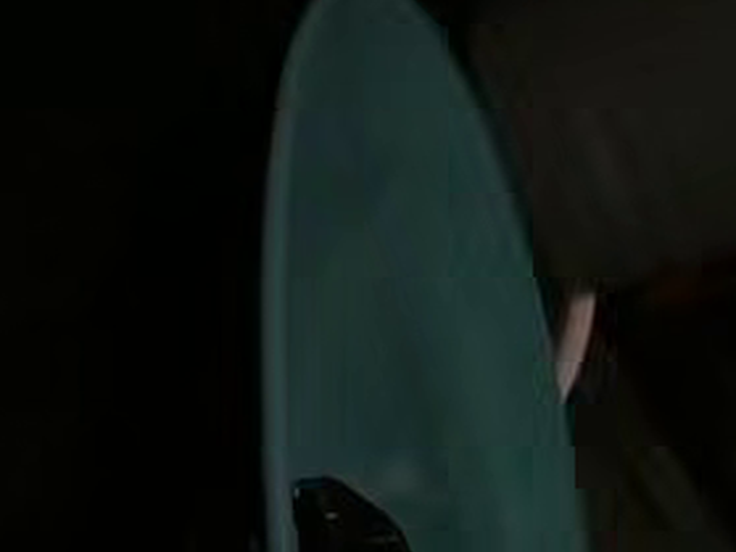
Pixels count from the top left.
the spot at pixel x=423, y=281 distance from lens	21.2 cm
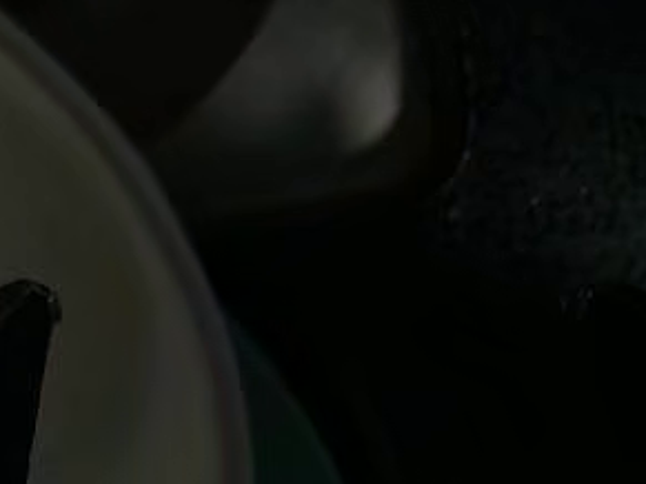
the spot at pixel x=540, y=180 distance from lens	17.0 cm
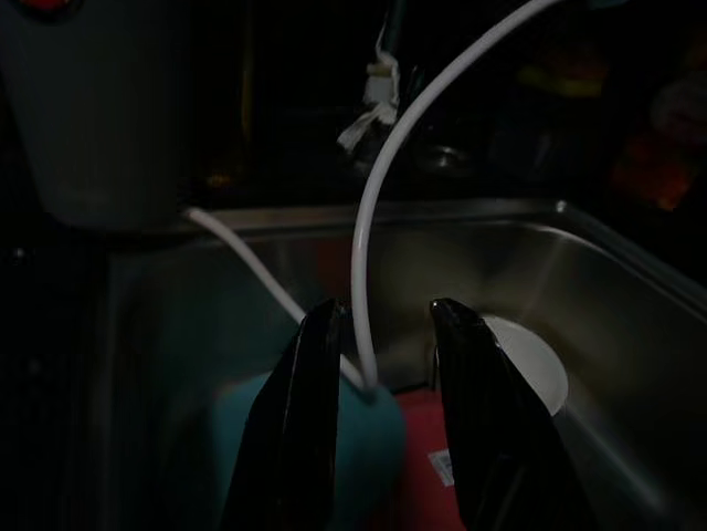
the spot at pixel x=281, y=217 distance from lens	41.3 cm
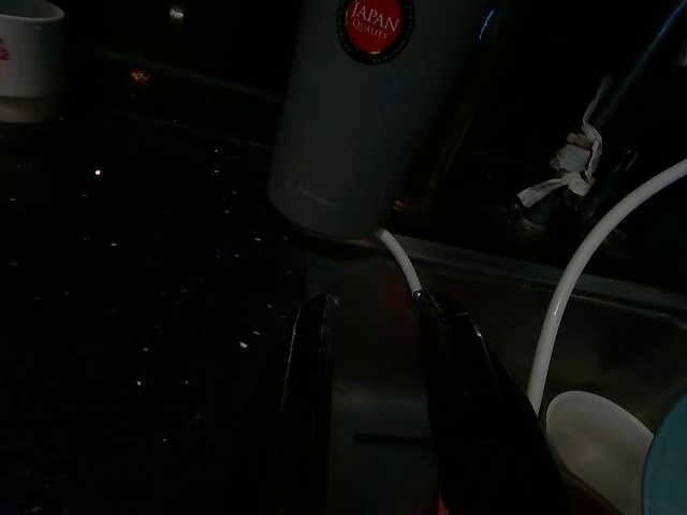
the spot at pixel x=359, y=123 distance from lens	29.9 cm
